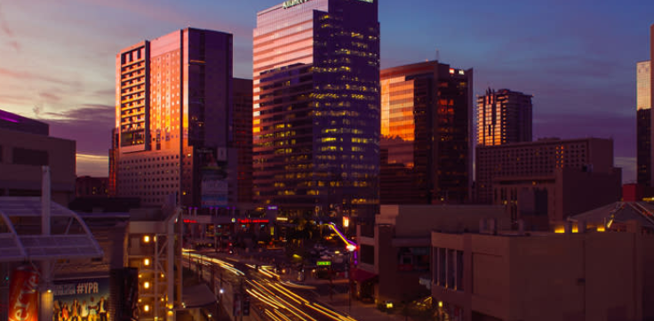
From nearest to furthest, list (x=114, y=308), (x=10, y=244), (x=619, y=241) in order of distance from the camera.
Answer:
(x=10, y=244) → (x=114, y=308) → (x=619, y=241)

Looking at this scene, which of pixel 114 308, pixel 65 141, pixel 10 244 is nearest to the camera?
pixel 10 244

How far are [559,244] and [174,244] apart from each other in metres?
36.6

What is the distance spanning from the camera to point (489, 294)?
176 ft

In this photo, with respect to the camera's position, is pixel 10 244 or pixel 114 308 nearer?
pixel 10 244

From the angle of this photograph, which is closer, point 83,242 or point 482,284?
point 83,242

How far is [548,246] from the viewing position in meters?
52.3

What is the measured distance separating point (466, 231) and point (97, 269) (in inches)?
1494

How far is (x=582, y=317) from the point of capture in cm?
5421

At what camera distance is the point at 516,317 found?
50516 millimetres

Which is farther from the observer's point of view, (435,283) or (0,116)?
(0,116)

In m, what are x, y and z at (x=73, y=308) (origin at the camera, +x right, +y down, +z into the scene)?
(-17.16, 10.24, 45.74)

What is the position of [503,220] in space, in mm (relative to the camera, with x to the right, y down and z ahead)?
(21712, 7412, 76269)

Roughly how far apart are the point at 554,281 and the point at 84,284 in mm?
36778

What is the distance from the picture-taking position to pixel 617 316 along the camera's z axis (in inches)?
2223

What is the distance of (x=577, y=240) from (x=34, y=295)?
4159 cm

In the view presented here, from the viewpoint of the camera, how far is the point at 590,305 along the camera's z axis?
54686 mm

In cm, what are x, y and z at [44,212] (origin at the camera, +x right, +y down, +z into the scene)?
(-1483, 282, 3603)

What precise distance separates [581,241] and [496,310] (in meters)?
10.2

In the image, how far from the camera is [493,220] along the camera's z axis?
5874cm

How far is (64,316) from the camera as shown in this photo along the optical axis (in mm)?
45429

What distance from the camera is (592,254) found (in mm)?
54735

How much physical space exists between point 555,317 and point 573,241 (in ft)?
22.5
